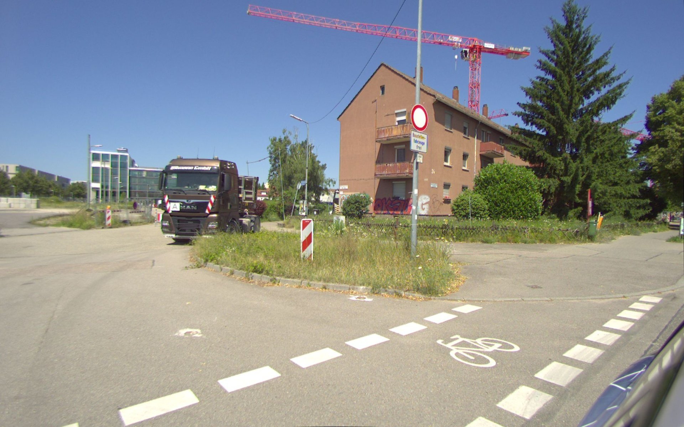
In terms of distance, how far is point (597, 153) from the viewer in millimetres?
26859

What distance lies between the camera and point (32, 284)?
6949mm

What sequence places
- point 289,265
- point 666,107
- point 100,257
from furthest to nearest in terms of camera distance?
point 666,107
point 100,257
point 289,265

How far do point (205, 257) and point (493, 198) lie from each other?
22.6 metres

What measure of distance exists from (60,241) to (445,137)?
81.5 ft

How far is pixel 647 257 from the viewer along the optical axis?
33.8 feet

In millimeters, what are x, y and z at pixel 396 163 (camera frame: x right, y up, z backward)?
(4448, 3343, -26477)

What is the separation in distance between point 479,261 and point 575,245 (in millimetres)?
7296

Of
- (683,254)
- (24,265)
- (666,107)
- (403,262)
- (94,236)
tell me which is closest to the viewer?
(403,262)

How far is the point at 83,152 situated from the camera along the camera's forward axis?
4182 centimetres

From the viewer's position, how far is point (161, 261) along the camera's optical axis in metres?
9.75

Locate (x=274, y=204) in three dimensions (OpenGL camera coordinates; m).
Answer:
(-6.20, 0.47, -35.11)

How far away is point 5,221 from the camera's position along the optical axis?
23.3 meters

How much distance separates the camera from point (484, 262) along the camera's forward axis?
9.02 metres

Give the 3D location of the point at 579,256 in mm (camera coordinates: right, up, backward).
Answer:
(7044, -1317, -10301)

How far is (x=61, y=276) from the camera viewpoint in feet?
25.5

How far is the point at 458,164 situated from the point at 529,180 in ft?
18.6

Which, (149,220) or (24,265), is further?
(149,220)

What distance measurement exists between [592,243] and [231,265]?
14936mm

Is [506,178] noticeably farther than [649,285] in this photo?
Yes

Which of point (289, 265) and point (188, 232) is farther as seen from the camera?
point (188, 232)

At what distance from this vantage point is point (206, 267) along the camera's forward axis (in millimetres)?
8089

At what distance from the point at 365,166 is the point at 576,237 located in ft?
56.5
